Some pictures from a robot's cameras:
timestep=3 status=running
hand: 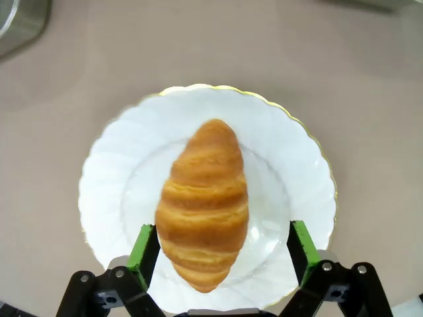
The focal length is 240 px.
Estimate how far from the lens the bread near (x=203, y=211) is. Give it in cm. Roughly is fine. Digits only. 15
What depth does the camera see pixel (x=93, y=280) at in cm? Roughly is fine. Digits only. 8
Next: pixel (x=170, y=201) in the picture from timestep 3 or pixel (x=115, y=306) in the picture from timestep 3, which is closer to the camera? pixel (x=115, y=306) in the picture from timestep 3
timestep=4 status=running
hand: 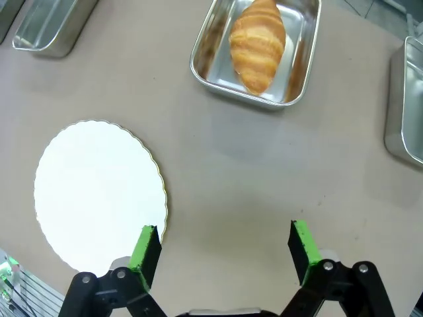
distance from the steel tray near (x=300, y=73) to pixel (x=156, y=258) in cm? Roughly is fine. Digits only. 25
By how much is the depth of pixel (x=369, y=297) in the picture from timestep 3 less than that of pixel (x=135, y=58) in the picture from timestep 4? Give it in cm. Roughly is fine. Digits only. 24
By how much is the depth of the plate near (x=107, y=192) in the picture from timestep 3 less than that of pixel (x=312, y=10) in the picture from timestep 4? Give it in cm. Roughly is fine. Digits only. 6
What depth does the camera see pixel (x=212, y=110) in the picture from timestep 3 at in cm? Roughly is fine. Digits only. 17
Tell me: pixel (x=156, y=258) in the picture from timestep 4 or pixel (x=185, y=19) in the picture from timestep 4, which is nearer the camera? pixel (x=156, y=258) in the picture from timestep 4
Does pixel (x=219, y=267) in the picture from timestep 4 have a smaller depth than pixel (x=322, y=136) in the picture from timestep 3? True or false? false
